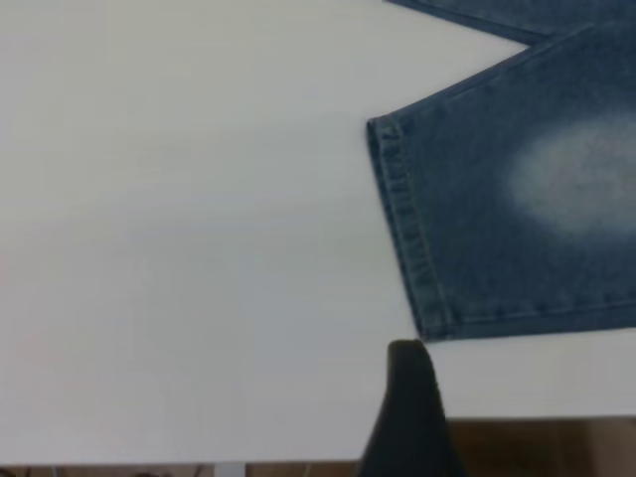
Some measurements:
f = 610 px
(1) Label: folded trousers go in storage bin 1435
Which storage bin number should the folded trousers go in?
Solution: Bin 1435
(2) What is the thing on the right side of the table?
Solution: A denim garment with legs
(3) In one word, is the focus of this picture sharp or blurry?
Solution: Blurry
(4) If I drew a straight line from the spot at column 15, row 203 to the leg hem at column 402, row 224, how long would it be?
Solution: 30.4 centimeters.
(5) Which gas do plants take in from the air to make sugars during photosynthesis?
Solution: Carbon dioxide
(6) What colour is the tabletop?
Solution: The tabletop is white.
